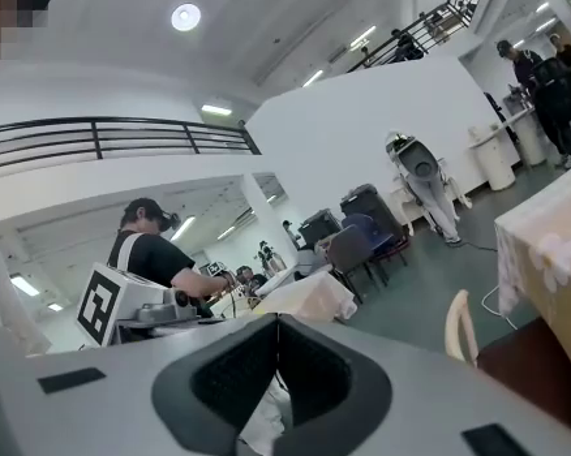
is the surface at (204, 59) further away than 150 centimetres from cam
(yes/no) -> yes
Give the depth of the surface at (291, 123) relative to the camera. Reply in plain English. -> 353 centimetres from the camera.
How much distance separates the camera from the surface at (226, 190)? Reply in plain English. -> That's 421 centimetres.
please estimate depth for the surface at (454, 249)
Reply in plain English. -> 170 centimetres or so.
